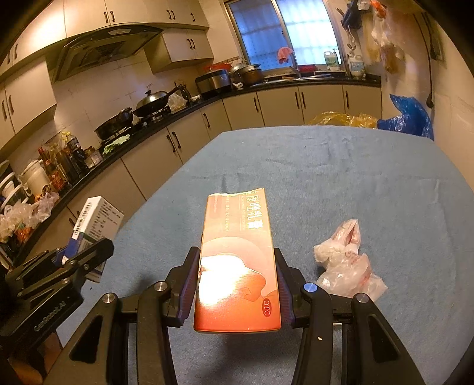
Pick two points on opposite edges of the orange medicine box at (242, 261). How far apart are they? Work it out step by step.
True size ≈ 4.6 cm
Endpoints: (199, 264), (274, 259)
Apparent size = √((274 - 199)² + (264 - 259)²) = 75 px
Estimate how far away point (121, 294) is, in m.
0.187
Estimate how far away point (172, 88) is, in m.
1.607
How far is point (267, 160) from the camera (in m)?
0.350
